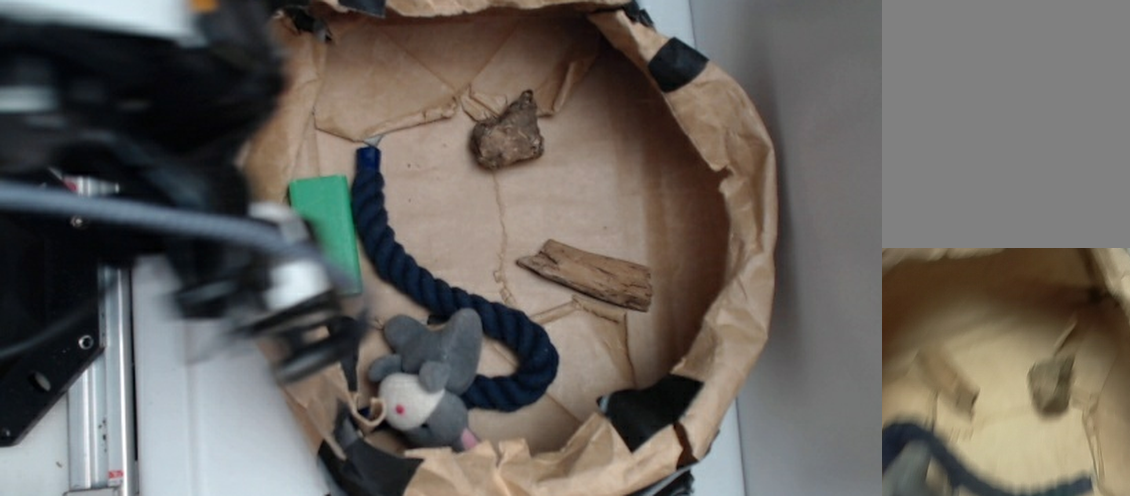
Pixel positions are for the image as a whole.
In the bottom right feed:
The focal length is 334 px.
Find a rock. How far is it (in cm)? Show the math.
Location: (1050, 383)
Edges: (1051, 358), (1051, 415)
Span in the image = 415 - 358 = 57 px
Actual span ~ 4.2 cm
Distance = focal length * actual span / span in the image = 334 * 4.2 / 57 = 24.6 cm
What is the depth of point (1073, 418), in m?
0.243
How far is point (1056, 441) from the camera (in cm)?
24.0
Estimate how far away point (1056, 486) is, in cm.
22.8
